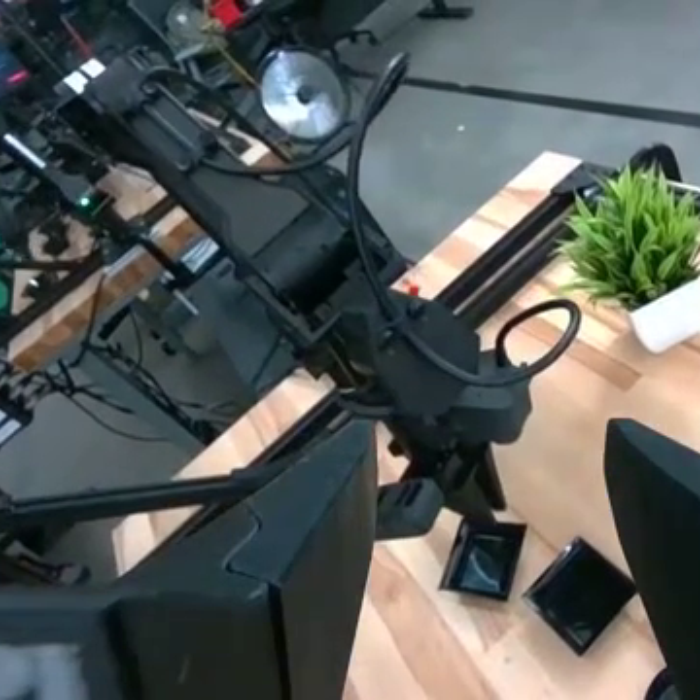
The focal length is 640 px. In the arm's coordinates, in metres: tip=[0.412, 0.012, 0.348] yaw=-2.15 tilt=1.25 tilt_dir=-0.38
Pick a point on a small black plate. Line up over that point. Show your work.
Small black plate: at (580, 592)
Spot straight below the gripper: below the image
Error right in the image ≈ -0.104 m
Error up in the image ≈ 0.146 m
Image right, in the arm's axes = (cos(yaw), sin(yaw)) = (cos(-2.15), sin(-2.15)) = (-0.547, -0.837)
Image up, in the arm's axes = (-sin(yaw), cos(yaw)) = (0.837, -0.547)
Move = error right * image right + error up * image up = -0.104 * (-0.547, -0.837) + 0.146 * (0.837, -0.547) = (0.179, 0.007) m
New position = tip + move = (0.412, 0.012) + (0.179, 0.007) = (0.591, 0.019) m
Length of the move = sqrt(0.179^2 + 0.007^2) = 0.179 m
Already lined up (within 0.02 m)? 0.179 >= 0.02, so no
